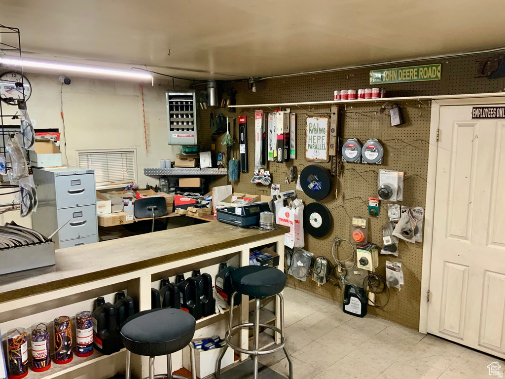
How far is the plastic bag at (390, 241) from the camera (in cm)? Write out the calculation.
Edges: (391, 221), (388, 254)
Real size: about 28.2 cm
Apparent size = sqrt((391 - 388)^2 + (254 - 221)^2) = 33 px
Focal length: about 420 px
Distance from the camera = focal length * real size / apparent size = 420 * 28.2 / 33 = 358.9 cm
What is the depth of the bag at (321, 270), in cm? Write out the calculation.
Edges: (323, 256), (318, 285)
Real size: about 28.1 cm
Apparent size = sqrt((323 - 318)^2 + (285 - 256)^2) = 29 px
Distance from the camera = focal length * real size / apparent size = 420 * 28.1 / 29 = 407.0 cm
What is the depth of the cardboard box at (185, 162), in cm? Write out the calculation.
Edges: (174, 162), (196, 163)
Real size: about 27.9 cm
Apparent size = sqrt((196 - 174)^2 + (163 - 162)^2) = 22 px
Distance from the camera = focal length * real size / apparent size = 420 * 27.9 / 22 = 532.6 cm
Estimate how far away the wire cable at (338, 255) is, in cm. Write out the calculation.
Edges: (342, 238), (342, 271)
Real size: about 30.9 cm
Apparent size = 271 - 238 = 33 px
Distance from the camera = focal length * real size / apparent size = 420 * 30.9 / 33 = 393.3 cm
